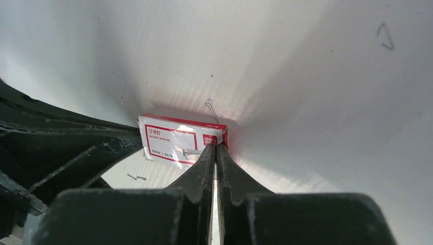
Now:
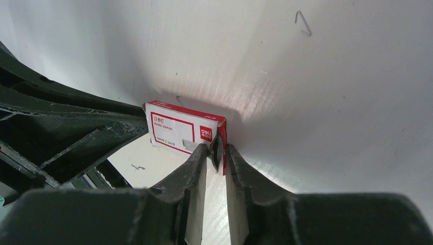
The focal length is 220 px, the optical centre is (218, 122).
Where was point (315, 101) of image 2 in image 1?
[384, 116]
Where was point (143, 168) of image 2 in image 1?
[144, 178]
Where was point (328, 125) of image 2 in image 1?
[394, 141]
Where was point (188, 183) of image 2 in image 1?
on the gripper
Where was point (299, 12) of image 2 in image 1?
[384, 24]
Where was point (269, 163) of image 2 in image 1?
[317, 176]
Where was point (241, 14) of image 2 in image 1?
[311, 19]
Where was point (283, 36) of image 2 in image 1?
[359, 47]
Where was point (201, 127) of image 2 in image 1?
moved
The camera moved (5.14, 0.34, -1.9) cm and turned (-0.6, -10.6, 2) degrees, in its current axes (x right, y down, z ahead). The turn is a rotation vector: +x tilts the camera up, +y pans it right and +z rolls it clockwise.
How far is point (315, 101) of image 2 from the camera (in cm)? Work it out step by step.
Same point in image 1: (384, 116)
Lens distortion: small
Corrected for the turn = (384, 116) rotated by (0.6, 10.6, -2) degrees = (459, 105)
Disparity in x = 459 − 315 = 144 px
Pixels from centre = 459 − 218 = 241 px
Depth = (focal length × move right − pixels from centre × move ahead) ÷ disparity = (220 × 5.14 − 241 × (-1.9)) ÷ 144 = (1130.8 − (-457.9)) ÷ 144 = 1588.7 ÷ 144 = 11.0 cm
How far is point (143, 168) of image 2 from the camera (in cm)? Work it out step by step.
Same point in image 1: (144, 178)
Lens distortion: small
Corrected for the turn = (144, 178) rotated by (0.6, 10.6, -2) degrees = (189, 175)
Disparity in x = 189 − 143 = 46 px
Pixels from centre = 189 − 218 = -29 px
Depth = (focal length × move right − pixels from centre × move ahead) ÷ disparity = (220 × 5.14 − (-29) × (-1.9)) ÷ 46 = (1130.8 − 55.1) ÷ 46 = 1075.7 ÷ 46 = 23.4 cm
